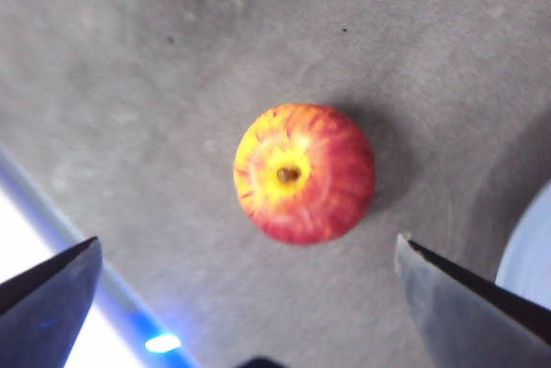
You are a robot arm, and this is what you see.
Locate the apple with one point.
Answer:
(304,172)
